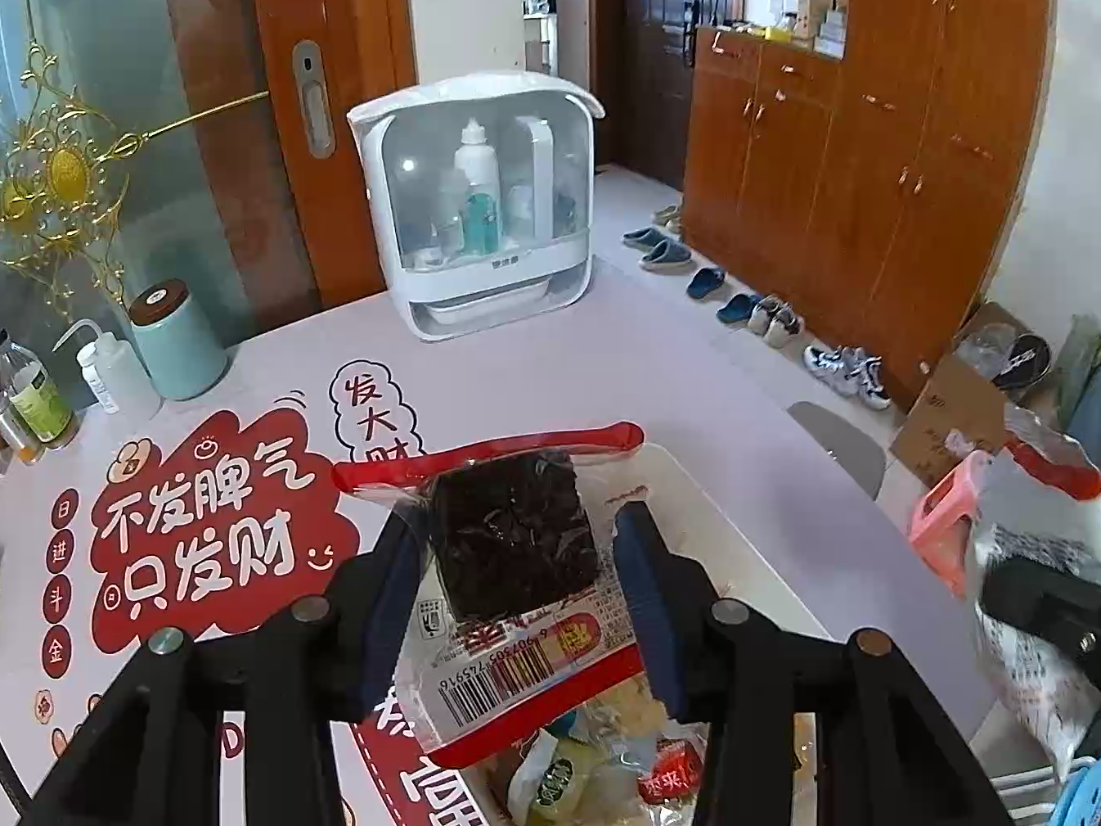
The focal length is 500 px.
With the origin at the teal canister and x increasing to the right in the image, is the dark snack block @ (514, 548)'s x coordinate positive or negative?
positive
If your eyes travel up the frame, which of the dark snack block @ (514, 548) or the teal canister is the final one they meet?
the teal canister
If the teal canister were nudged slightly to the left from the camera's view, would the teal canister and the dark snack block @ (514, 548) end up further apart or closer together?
further apart
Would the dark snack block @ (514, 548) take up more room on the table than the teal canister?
no
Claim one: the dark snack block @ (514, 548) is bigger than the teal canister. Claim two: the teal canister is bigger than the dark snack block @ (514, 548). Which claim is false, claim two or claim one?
claim one
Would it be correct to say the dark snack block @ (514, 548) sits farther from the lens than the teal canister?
no
